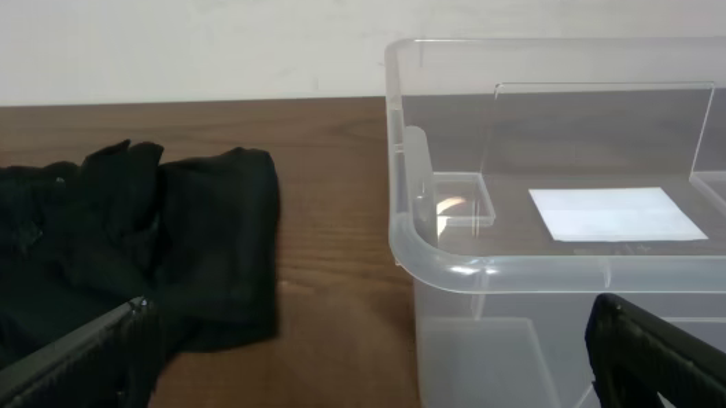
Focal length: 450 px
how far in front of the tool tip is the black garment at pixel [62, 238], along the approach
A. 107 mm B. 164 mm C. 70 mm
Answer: B
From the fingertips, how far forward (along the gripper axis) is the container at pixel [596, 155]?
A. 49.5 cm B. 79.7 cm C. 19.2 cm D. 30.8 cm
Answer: D
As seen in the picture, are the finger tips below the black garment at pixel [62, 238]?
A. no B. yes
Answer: B
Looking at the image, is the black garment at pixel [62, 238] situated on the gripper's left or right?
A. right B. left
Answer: B
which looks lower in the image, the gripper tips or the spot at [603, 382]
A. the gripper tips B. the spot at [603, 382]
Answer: B
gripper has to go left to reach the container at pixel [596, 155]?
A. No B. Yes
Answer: A
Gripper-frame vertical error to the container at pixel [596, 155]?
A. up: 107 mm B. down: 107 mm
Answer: B
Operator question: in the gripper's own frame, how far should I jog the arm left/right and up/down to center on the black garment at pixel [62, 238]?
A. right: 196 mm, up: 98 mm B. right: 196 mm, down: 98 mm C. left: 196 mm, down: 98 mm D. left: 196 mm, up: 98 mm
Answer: C
